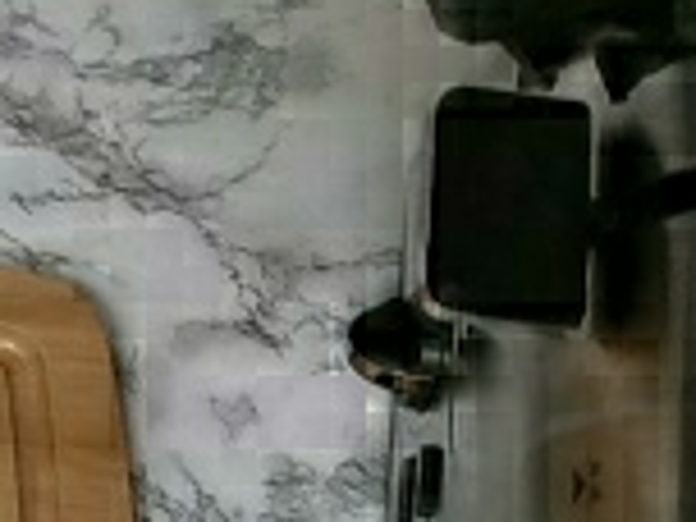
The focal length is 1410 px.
1. Let me know the depth of the spot at (267, 313).
roughly 37.0 centimeters
2. Compute the depth of the spot at (414, 20) in camera coordinates.
roughly 40.3 centimeters
3. For the spot at (675, 240) and the spot at (382, 473), whose distance to the camera is larger?
the spot at (382, 473)
4. How far are the spot at (414, 20) and the spot at (675, 240) from each other?
roughly 19.9 centimeters
5. In this picture, how far from the camera is the spot at (354, 391)?
roughly 36.9 centimeters
